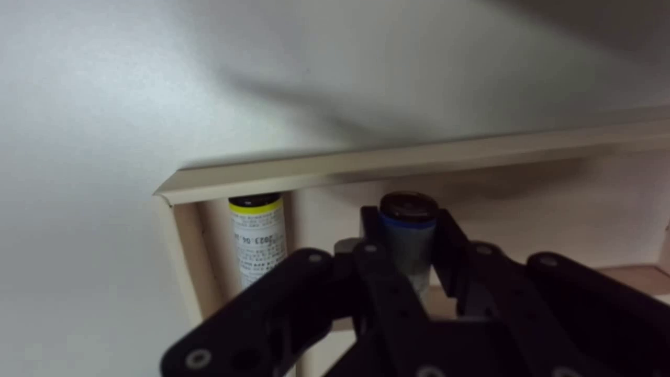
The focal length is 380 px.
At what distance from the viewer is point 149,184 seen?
185 mm

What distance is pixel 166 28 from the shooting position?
15.7 cm

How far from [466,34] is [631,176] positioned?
11.7 centimetres

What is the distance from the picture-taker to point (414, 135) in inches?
7.23

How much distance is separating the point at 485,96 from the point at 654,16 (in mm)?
77

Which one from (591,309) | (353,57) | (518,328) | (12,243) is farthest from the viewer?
(12,243)

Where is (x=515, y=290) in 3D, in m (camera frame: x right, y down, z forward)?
(0.046, 0.026, 0.098)

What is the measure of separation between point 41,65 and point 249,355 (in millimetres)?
156

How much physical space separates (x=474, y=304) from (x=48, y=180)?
0.633 ft

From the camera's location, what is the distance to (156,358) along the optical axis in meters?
0.232

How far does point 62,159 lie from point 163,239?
5.8 centimetres

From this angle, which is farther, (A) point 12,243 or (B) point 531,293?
(A) point 12,243

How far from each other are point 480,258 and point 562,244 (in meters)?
0.123

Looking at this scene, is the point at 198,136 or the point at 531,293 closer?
the point at 531,293

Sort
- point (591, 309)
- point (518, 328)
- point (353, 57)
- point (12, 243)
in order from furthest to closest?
point (12, 243)
point (353, 57)
point (591, 309)
point (518, 328)

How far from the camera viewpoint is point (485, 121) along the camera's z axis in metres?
0.183

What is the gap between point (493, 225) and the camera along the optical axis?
8.08 inches

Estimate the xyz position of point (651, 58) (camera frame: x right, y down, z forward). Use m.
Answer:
(0.143, -0.060, 0.175)

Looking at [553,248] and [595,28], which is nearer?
[595,28]

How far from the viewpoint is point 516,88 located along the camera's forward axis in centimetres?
17.7

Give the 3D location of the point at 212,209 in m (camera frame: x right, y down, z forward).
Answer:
(-0.061, 0.009, 0.188)

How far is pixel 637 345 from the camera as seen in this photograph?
0.096 m

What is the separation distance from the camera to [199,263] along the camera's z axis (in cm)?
18.5
